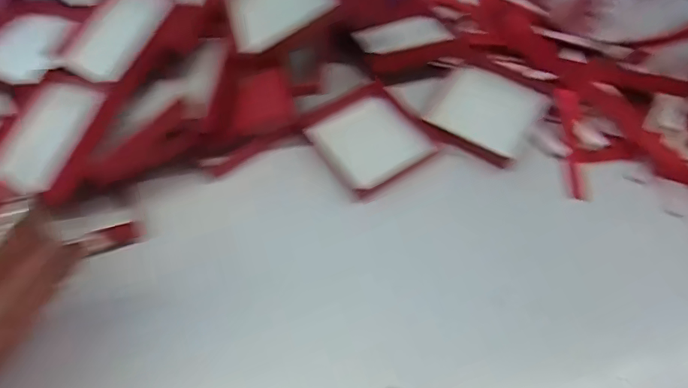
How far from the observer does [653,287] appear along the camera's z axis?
0.43m

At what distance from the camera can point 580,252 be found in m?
0.46

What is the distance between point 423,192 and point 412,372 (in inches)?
6.90

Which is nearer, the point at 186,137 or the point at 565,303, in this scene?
the point at 186,137

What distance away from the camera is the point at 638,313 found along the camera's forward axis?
0.43 m

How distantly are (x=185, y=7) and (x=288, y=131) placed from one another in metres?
0.13

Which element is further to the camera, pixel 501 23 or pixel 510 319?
pixel 501 23

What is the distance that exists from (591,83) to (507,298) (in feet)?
0.70

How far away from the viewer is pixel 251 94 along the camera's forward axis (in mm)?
435

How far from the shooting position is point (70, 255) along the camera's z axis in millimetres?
296

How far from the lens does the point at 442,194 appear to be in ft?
1.56

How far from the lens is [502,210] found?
0.47 m

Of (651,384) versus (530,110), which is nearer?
(651,384)

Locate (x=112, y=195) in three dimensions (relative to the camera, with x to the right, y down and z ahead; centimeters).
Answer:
(-19.6, 0.1, 43.5)

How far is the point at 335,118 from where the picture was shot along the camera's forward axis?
1.553 ft

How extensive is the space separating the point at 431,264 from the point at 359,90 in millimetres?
179

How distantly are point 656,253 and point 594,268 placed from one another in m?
0.05

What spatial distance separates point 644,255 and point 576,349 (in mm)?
101

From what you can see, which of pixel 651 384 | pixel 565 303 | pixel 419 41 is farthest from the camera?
pixel 419 41

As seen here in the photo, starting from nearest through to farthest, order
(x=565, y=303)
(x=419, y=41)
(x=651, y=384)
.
(x=651, y=384) < (x=565, y=303) < (x=419, y=41)

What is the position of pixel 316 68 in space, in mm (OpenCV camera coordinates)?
(-26, -118, 483)

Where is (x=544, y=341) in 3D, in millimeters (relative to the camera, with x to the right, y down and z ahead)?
(183, 134, 468)

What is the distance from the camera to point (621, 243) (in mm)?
445
